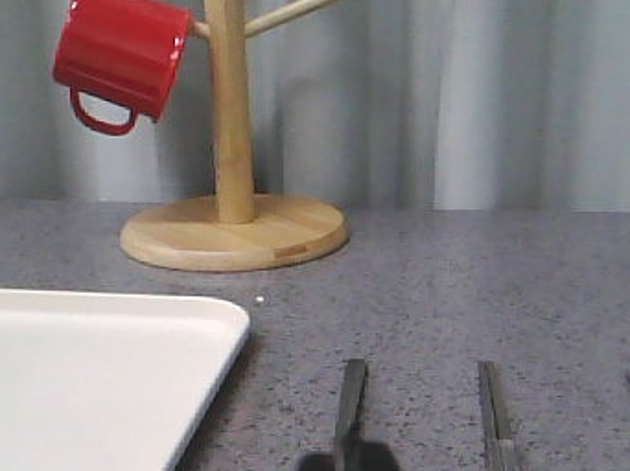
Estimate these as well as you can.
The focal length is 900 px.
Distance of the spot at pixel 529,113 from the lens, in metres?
That's 0.653 m.
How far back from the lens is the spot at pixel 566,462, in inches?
Somewhere near 13.0 in.
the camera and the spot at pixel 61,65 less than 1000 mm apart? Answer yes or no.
Yes
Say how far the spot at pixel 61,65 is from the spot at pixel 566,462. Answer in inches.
Around 14.3 in, point to point.
